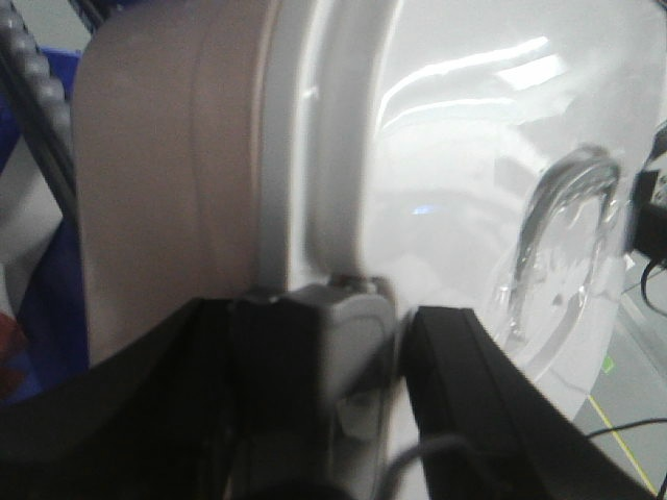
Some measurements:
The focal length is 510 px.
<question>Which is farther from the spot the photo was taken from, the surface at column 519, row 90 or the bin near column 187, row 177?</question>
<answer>Farther: the surface at column 519, row 90</answer>
